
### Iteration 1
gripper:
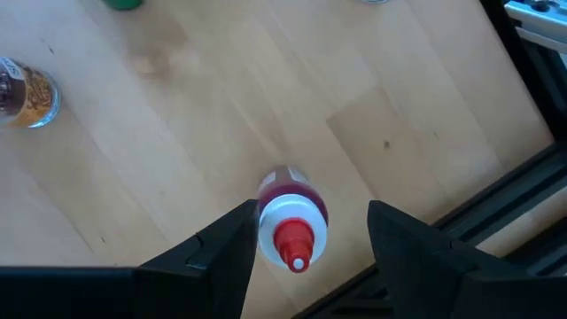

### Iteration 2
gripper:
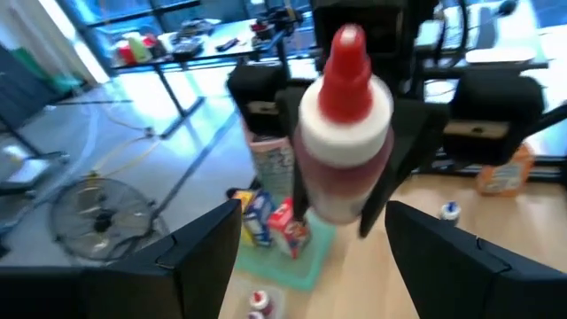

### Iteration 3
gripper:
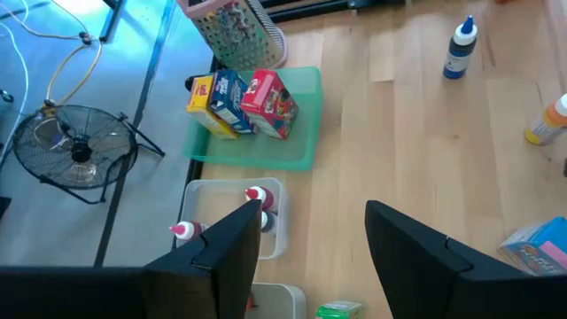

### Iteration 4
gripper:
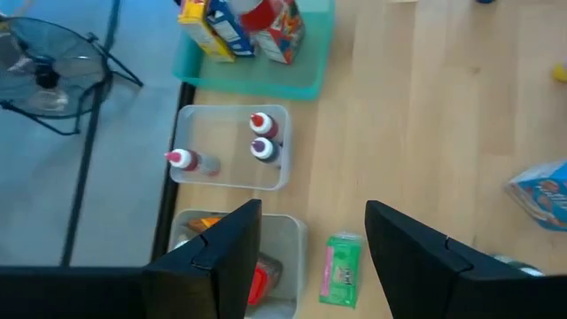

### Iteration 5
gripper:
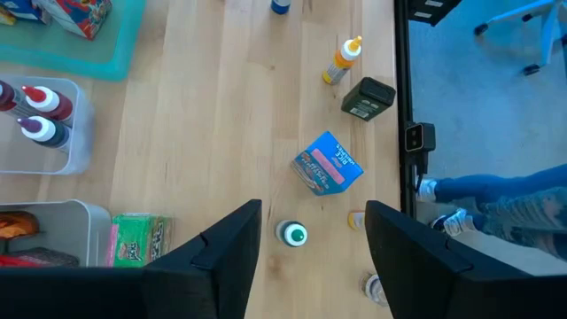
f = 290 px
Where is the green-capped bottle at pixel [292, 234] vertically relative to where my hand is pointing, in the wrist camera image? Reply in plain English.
The green-capped bottle at pixel [292, 234] is 0.156m down.

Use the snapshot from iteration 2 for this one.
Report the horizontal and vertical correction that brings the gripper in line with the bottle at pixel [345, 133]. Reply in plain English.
0.007m to the right and 0.035m up to line up with the bottle at pixel [345, 133].

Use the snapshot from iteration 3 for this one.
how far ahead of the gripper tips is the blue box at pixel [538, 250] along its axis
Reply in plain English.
0.143m more.

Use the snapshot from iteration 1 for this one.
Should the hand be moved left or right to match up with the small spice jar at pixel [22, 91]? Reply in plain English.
The small spice jar at pixel [22, 91]? left.

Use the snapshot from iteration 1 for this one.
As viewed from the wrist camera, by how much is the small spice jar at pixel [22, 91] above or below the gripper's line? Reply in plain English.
0.038m up in the wrist view.

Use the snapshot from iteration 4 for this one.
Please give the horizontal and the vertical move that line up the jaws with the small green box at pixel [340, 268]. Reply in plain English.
Move the gripper 0.048m to the right and 0.159m down.

